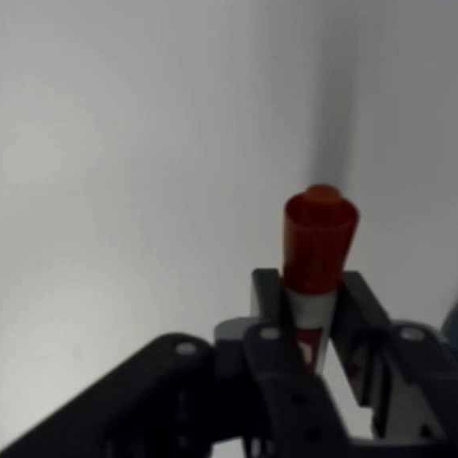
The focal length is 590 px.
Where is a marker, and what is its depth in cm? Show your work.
Position in the image: (320, 214)
Opposite edges: (282, 269), (339, 283)
Apparent size = sqrt((339 - 282)^2 + (283 - 269)^2) = 59 px
Actual size: about 1.6 cm
Depth = focal length * actual size / apparent size = 590 * 1.6 / 59 = 16.0 cm
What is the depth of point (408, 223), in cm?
28.7
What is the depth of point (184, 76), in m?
0.274
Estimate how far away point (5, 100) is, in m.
0.273
